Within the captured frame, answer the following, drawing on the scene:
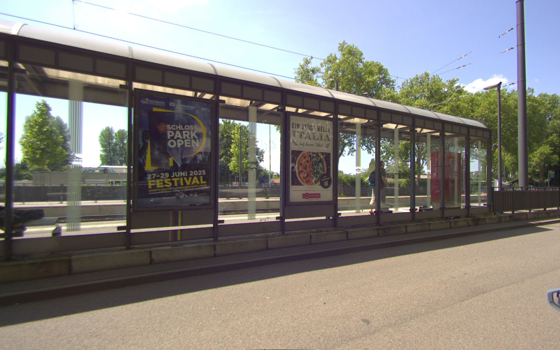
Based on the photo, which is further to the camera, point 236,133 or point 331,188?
point 236,133

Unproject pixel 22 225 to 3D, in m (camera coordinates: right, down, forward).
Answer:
(-3.52, 0.63, 3.90)

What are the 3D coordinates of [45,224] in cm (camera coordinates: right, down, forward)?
(-333, 64, 404)

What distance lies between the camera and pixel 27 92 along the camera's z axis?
5.16 meters

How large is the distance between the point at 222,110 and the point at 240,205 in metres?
8.89

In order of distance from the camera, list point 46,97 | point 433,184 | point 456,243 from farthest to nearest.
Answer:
point 433,184 → point 456,243 → point 46,97

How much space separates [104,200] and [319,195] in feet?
43.9

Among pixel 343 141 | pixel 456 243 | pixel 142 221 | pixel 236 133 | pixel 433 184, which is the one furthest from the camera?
pixel 343 141

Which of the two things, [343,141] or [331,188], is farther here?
[343,141]

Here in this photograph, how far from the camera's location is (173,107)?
474cm

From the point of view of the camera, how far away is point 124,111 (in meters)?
4.34

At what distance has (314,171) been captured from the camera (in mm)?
6207

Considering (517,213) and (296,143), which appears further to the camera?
(517,213)

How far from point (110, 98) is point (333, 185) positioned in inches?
196

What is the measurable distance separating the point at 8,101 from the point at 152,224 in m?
2.37

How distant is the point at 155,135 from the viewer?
459 centimetres

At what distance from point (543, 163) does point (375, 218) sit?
89420 mm

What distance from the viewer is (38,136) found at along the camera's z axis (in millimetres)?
26444

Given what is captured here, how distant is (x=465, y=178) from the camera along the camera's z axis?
30.3ft

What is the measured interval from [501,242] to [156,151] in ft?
26.2

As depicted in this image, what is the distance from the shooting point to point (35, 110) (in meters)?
26.9

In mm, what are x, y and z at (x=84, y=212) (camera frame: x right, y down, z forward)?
(-8207, 1396, 11895)

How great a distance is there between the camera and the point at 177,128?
478 centimetres
